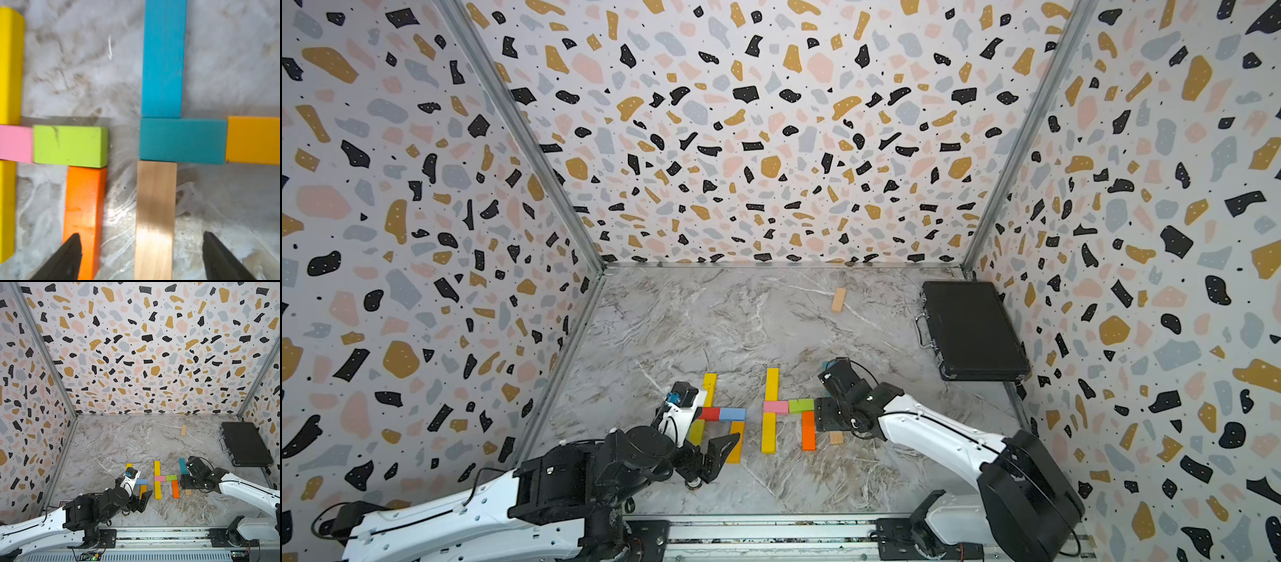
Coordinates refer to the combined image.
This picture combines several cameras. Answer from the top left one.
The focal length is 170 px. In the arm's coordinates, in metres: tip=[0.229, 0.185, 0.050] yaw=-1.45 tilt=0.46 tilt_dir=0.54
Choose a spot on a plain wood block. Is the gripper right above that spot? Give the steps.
Plain wood block: pixel (154, 205)
Where the gripper would land: (152, 216)
Error right in the image ≈ 0.001 m
Error up in the image ≈ 0.009 m
Image right, in the arm's axes = (cos(yaw), sin(yaw)) = (cos(-1.45), sin(-1.45)) = (0.121, -0.993)
Image up, in the arm's axes = (-sin(yaw), cos(yaw)) = (0.993, 0.121)
Move = error right × image right + error up × image up = 0.001 × (0.121, -0.993) + 0.009 × (0.993, 0.121) = (0.009, 0.000) m
New position = tip + move = (0.229, 0.185) + (0.009, 0.000) = (0.238, 0.185) m
Length of the move = √(0.009² + 0.000²) = 0.009 m
Lined up (within 0.02 m)? 0.009 < 0.02, so yes
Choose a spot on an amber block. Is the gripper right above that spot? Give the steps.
Amber block: pixel (278, 142)
Where the gripper would land: (152, 216)
Error right in the image ≈ 0.082 m
Error up in the image ≈ 0.054 m
Image right, in the arm's axes = (cos(yaw), sin(yaw)) = (cos(-1.45), sin(-1.45)) = (0.121, -0.993)
Image up, in the arm's axes = (-sin(yaw), cos(yaw)) = (0.993, 0.121)
Move = error right × image right + error up × image up = 0.082 × (0.121, -0.993) + 0.054 × (0.993, 0.121) = (0.064, -0.075) m
New position = tip + move = (0.229, 0.185) + (0.064, -0.075) = (0.293, 0.110) m
Length of the move = √(0.064² + (-0.075)²) = 0.099 m
Lined up (within 0.02 m)? 0.099 ≥ 0.02, so no
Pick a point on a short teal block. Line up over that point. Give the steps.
Short teal block: pixel (181, 141)
Where the gripper would land: (152, 216)
Error right in the image ≈ 0.021 m
Error up in the image ≈ 0.054 m
Image right, in the arm's axes = (cos(yaw), sin(yaw)) = (cos(-1.45), sin(-1.45)) = (0.121, -0.993)
Image up, in the arm's axes = (-sin(yaw), cos(yaw)) = (0.993, 0.121)
Move = error right × image right + error up × image up = 0.021 × (0.121, -0.993) + 0.054 × (0.993, 0.121) = (0.056, -0.014) m
New position = tip + move = (0.229, 0.185) + (0.056, -0.014) = (0.285, 0.171) m
Length of the move = √(0.056² + (-0.014)²) = 0.058 m
Lined up before the move (within 0.02 m)? 0.058 ≥ 0.02, so no
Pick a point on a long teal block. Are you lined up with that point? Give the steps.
Long teal block: pixel (163, 59)
Where the gripper would land: (152, 216)
Error right in the image ≈ 0.007 m
Error up in the image ≈ 0.108 m
Image right, in the arm's axes = (cos(yaw), sin(yaw)) = (cos(-1.45), sin(-1.45)) = (0.121, -0.993)
Image up, in the arm's axes = (-sin(yaw), cos(yaw)) = (0.993, 0.121)
Move = error right × image right + error up × image up = 0.007 × (0.121, -0.993) + 0.108 × (0.993, 0.121) = (0.108, 0.006) m
New position = tip + move = (0.229, 0.185) + (0.108, 0.006) = (0.337, 0.191) m
Length of the move = √(0.108² + 0.006²) = 0.108 m
Lined up (within 0.02 m)? 0.108 ≥ 0.02, so no
